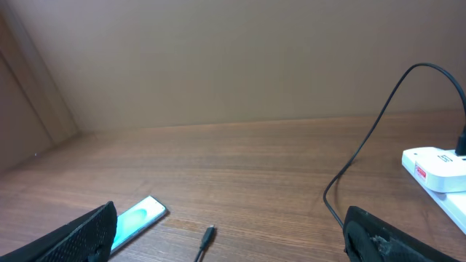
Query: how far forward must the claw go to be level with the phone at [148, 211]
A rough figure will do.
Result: About 0.24 m.
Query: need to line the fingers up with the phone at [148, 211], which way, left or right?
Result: Left.
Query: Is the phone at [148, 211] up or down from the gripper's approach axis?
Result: Down.
